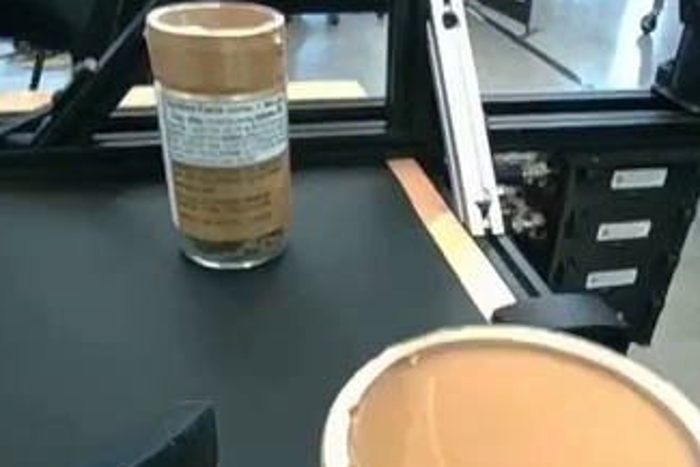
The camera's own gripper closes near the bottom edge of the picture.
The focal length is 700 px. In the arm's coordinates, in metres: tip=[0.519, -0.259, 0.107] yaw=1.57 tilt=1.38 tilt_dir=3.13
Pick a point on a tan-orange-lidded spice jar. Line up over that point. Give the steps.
Tan-orange-lidded spice jar: pixel (216, 39)
Going straight down, the gripper lands at: (462, 445)
Offset right in the image: about -0.085 m
Offset up in the image: about 0.217 m
Image right, in the arm's axes = (cos(yaw), sin(yaw)) = (cos(1.57), sin(1.57)) = (0.001, 1.000)
Image up, in the arm's axes = (-sin(yaw), cos(yaw)) = (-1.000, 0.001)
Move = offset right * image right + offset up * image up = -0.085 * (0.001, 1.000) + 0.217 * (-1.000, 0.001) = (-0.217, -0.085) m
New position = tip + move = (0.519, -0.259) + (-0.217, -0.085) = (0.302, -0.344) m
Length of the move = sqrt((-0.217)^2 + (-0.085)^2) = 0.233 m
Already lined up (within 0.02 m)? 0.233 >= 0.02, so no
